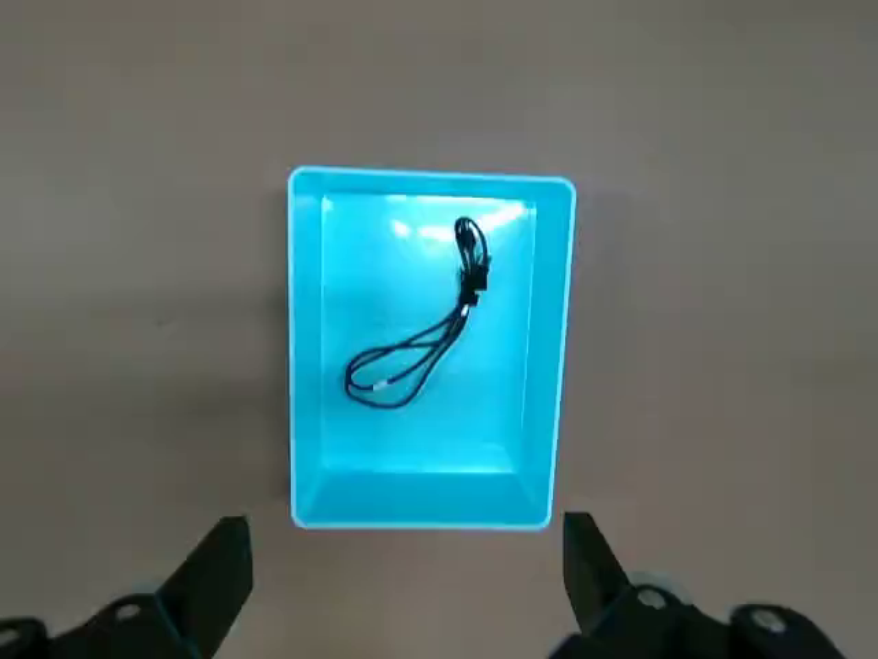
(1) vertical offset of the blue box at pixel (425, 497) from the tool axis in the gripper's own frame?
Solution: 15.8 cm down
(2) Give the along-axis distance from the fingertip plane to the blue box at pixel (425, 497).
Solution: 37.0 cm
